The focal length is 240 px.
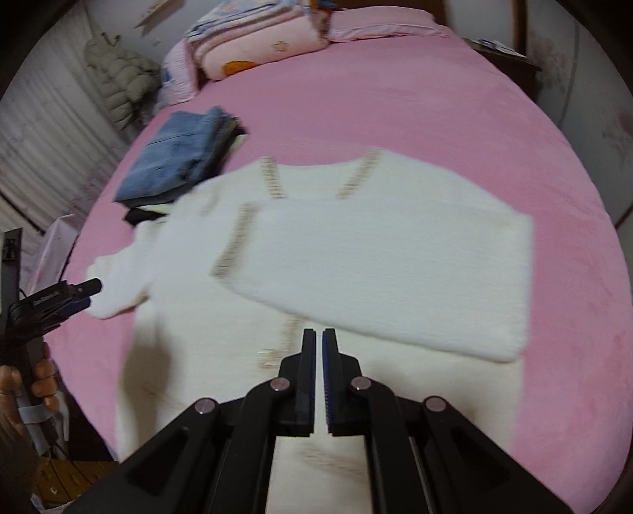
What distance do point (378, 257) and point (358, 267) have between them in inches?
1.00

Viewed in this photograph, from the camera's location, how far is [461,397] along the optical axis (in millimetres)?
174

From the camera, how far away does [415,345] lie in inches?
8.36

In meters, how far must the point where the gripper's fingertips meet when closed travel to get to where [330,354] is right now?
0.033

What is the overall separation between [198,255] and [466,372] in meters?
0.379

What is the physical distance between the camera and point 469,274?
8.74 inches

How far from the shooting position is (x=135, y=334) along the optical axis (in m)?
0.303

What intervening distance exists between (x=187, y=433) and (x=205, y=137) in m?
0.529

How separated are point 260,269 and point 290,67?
0.911 metres

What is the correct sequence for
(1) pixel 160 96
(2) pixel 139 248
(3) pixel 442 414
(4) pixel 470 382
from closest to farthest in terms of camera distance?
(3) pixel 442 414, (4) pixel 470 382, (2) pixel 139 248, (1) pixel 160 96

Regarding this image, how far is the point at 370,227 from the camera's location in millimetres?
285

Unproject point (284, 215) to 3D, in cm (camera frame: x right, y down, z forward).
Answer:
(-4.7, -7.8, 33.2)

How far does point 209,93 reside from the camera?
2.764ft

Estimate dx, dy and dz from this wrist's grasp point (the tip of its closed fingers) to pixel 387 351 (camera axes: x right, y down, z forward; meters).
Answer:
(0.067, 0.041, 0.089)

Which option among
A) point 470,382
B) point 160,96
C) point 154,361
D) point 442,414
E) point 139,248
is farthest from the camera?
point 160,96

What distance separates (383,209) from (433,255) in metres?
0.089

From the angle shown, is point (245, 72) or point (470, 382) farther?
point (245, 72)

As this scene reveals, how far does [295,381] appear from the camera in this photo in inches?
3.24

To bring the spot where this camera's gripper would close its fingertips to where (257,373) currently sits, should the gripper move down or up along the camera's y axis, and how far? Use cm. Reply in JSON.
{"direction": "down", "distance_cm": 7.3}

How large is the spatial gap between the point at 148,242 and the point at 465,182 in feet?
1.792

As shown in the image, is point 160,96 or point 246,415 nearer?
point 246,415

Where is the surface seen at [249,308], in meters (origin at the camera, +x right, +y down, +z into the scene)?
(-0.081, 0.044, 0.279)

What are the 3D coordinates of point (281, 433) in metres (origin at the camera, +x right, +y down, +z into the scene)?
(-0.012, 0.054, 0.066)

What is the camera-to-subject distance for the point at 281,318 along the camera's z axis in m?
0.265

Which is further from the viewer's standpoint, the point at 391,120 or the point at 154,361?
the point at 391,120

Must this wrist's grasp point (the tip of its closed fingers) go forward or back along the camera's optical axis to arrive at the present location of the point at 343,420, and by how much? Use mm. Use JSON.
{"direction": "back", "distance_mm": 63}

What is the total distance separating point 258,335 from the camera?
0.259 meters
